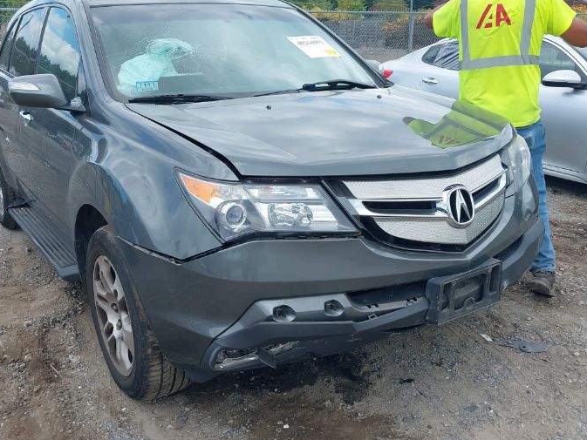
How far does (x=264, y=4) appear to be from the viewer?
4065 millimetres

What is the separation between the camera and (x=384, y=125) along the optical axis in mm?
2854

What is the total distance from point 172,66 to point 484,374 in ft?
7.09

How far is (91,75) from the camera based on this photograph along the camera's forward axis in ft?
10.4

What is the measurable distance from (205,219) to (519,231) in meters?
1.44

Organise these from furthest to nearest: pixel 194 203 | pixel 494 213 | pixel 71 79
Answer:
pixel 71 79 > pixel 494 213 > pixel 194 203

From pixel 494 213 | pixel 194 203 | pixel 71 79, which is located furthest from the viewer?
pixel 71 79

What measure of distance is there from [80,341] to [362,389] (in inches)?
62.3

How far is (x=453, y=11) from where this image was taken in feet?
14.1

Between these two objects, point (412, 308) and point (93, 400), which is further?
point (93, 400)

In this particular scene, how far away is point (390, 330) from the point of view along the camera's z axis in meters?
2.48

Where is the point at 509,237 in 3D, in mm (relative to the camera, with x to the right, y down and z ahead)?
(924, 75, 2833)

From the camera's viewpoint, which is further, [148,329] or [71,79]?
[71,79]

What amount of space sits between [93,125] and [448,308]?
5.84 ft

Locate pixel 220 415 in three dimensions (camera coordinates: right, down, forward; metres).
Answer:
(-0.32, 0.86, 2.90)

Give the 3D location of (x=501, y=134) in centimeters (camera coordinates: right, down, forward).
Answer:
(96, -40, 308)

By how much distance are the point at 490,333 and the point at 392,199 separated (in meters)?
1.52

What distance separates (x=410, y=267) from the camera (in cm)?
245

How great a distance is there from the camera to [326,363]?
3.27 meters

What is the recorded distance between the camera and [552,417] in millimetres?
2847

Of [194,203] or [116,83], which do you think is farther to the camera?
[116,83]

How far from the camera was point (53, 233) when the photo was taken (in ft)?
12.5

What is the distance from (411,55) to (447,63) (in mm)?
823
